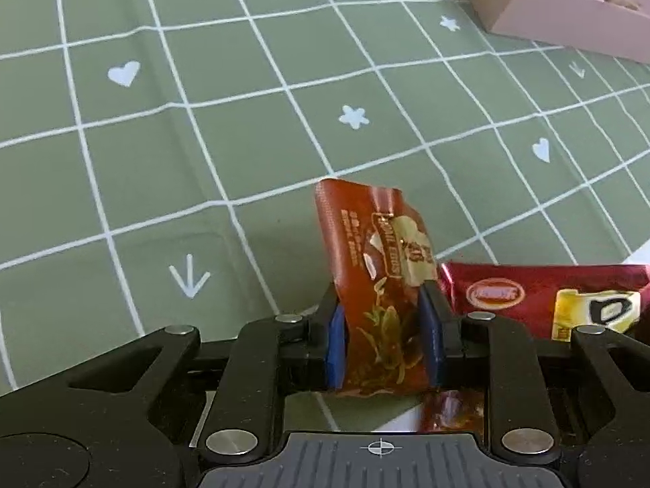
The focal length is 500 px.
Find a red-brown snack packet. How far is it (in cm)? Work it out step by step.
Position in the image: (378, 245)
Edges: (369, 186), (398, 393)
Apparent size = √((398 − 369)² + (393 − 186)²) = 209 px
Actual size ≈ 6.3 cm
Distance from the camera = focal length × actual size / apparent size = 500 × 6.3 / 209 = 15.1 cm
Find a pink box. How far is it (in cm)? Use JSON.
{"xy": [617, 5], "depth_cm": 31.7}
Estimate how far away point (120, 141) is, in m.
0.178
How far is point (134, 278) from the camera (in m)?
0.153
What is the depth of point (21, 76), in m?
0.173
